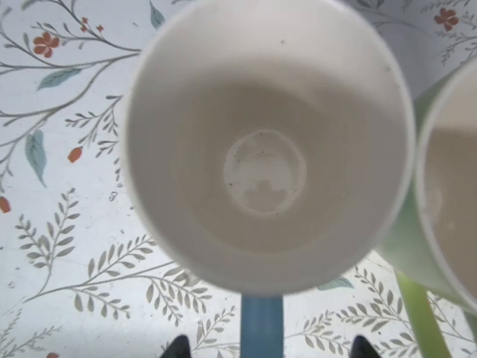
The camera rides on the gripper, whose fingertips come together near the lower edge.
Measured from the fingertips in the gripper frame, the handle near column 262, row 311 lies 0.2 cm left, 1.6 cm up and 0.0 cm forward.
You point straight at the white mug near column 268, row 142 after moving 0.0 cm left and 2.7 cm up.
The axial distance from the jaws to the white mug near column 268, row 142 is 11.2 cm.
